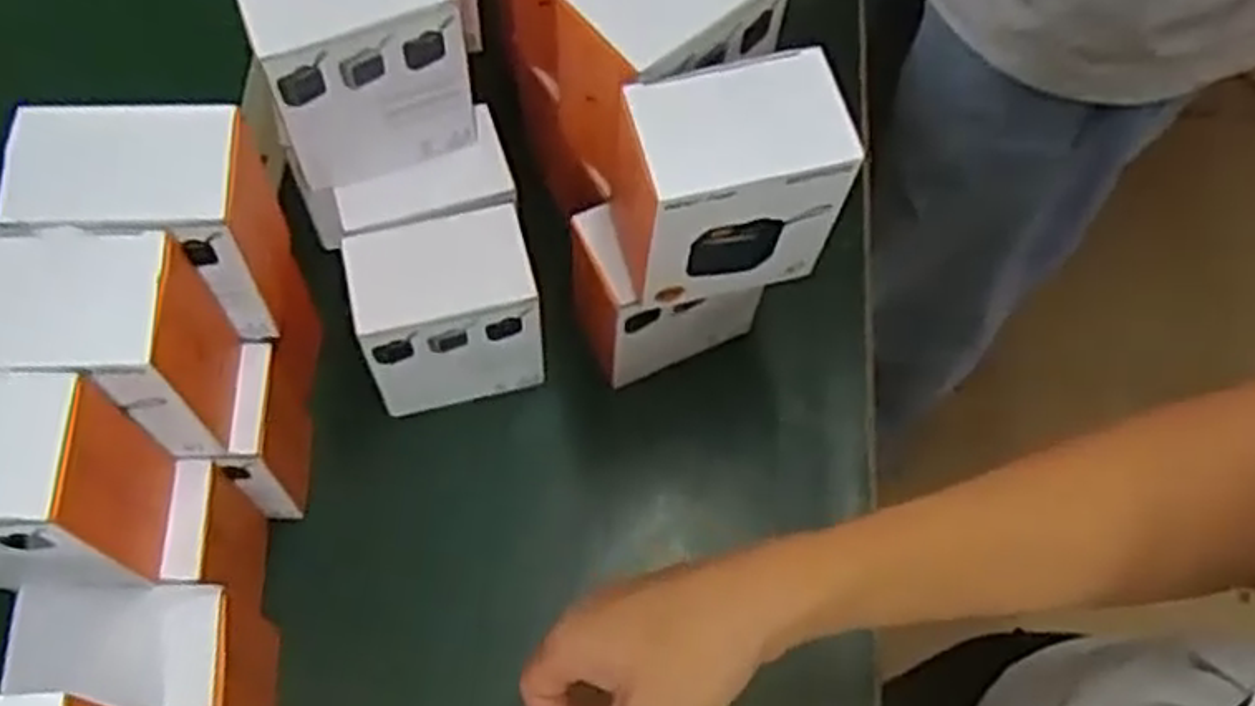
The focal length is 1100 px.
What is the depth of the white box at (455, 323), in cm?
64.2
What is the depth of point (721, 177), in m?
0.513
